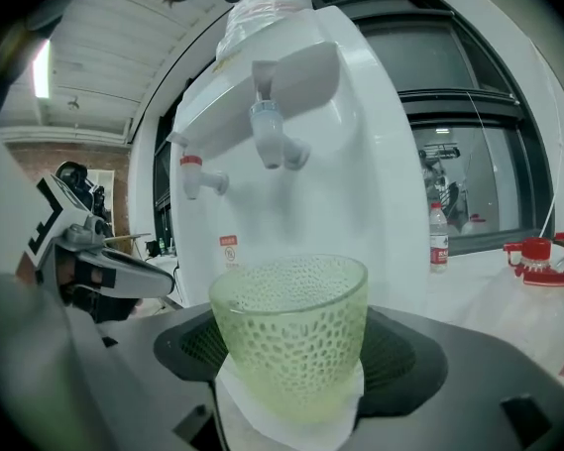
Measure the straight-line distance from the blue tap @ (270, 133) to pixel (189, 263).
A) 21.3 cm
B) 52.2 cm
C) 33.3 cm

A

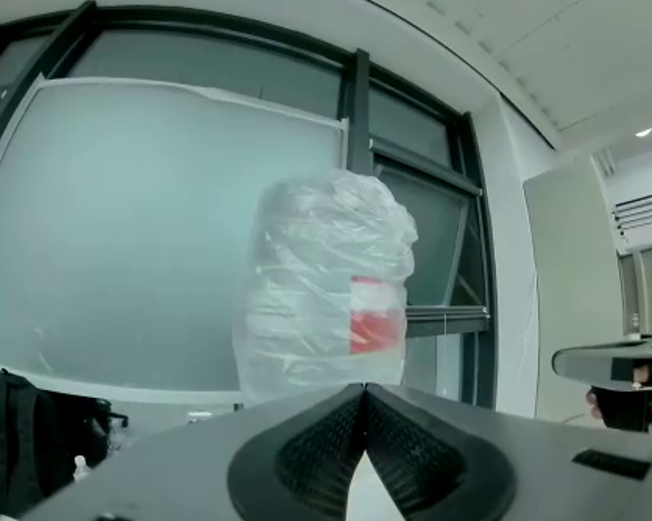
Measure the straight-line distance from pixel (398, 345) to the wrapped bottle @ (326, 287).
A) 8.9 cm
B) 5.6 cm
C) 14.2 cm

C

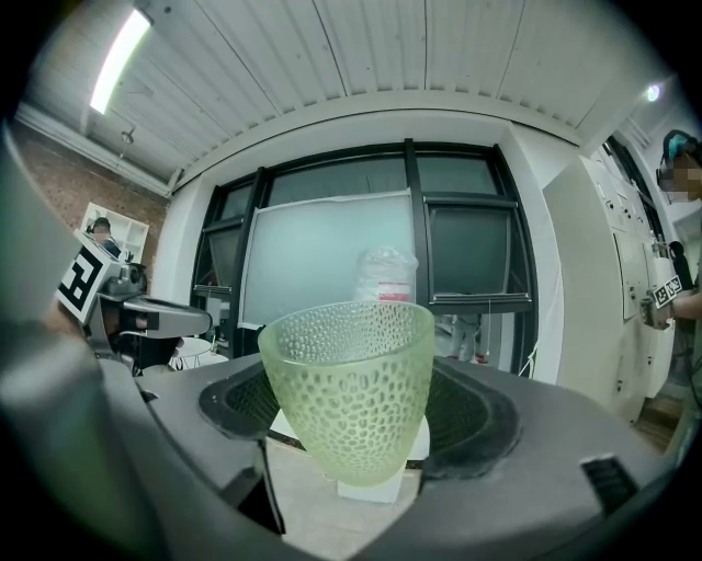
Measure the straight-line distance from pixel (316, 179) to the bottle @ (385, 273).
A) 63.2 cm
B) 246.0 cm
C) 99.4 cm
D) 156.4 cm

D

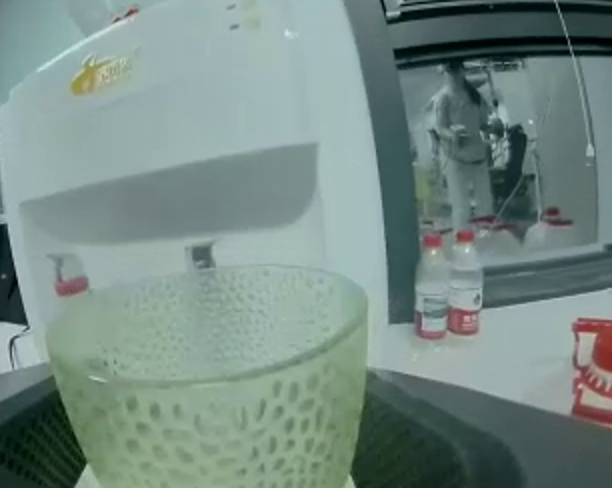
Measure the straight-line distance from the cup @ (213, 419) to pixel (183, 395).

0.8 cm

